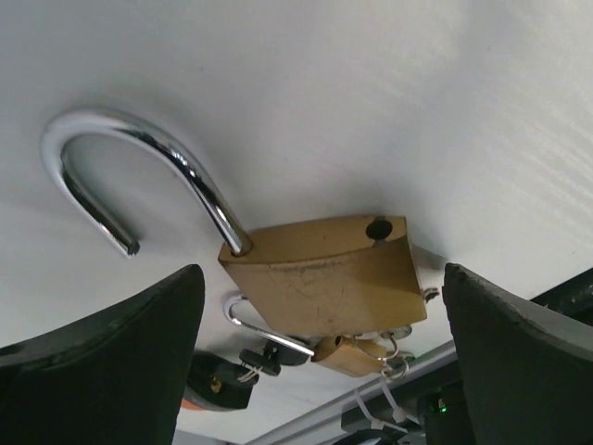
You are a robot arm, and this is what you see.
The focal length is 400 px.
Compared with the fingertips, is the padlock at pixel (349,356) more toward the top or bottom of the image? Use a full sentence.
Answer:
The padlock at pixel (349,356) is closer to the bottom edge than the fingertips.
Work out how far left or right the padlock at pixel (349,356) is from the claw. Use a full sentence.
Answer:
To be in line with the padlock at pixel (349,356), the fingertips should slide 0.5 in right.
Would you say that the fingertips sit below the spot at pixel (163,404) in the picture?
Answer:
No.
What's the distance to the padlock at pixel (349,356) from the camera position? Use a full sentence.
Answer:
Looking through the camera, the padlock at pixel (349,356) is about 7.6 in away.
